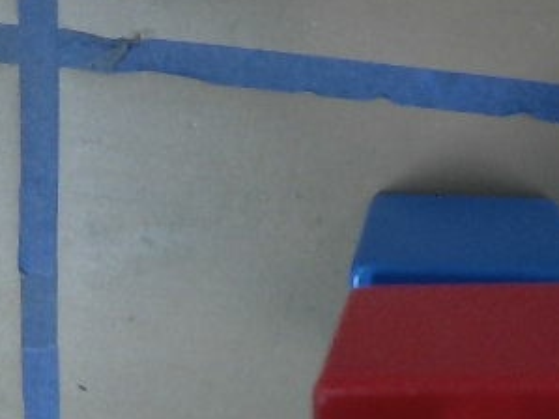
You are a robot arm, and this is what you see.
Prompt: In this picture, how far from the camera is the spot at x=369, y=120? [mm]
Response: 216

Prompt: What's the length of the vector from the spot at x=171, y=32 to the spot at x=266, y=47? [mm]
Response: 24

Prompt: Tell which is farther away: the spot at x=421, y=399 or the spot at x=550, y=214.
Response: spot at x=550, y=214

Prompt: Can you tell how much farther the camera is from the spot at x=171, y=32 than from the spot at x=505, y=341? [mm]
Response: 68

